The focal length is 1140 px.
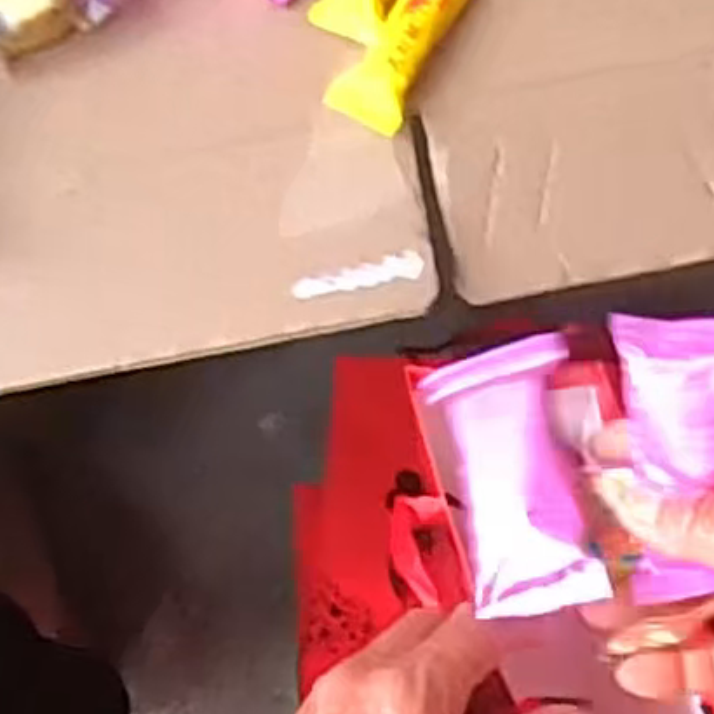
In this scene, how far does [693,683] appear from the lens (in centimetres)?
36.8

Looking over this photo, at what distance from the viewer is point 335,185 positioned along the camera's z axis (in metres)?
0.401

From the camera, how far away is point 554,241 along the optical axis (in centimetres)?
41.2

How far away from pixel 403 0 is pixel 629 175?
0.342ft

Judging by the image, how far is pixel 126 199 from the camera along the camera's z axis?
403 mm

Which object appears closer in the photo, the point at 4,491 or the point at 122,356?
the point at 122,356

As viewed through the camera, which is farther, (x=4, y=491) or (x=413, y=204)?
(x=4, y=491)

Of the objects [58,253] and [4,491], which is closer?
[58,253]

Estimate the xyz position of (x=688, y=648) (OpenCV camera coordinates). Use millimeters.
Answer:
(107, 94, 368)

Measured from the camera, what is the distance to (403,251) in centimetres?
39.6

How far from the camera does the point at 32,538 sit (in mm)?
784

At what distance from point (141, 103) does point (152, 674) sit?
48.4 centimetres

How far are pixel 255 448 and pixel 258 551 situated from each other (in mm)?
76

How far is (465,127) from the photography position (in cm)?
40.9

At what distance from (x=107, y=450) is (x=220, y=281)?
459mm

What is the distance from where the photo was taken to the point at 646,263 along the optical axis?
41.4 cm

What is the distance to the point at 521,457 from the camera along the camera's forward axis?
0.382 m

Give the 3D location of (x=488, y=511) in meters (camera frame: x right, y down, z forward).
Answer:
(0.043, 0.051, 0.377)

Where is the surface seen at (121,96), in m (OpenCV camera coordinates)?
(-0.086, -0.095, 0.414)

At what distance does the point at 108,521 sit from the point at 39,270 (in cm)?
44.2

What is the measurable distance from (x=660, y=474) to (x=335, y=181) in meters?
0.150
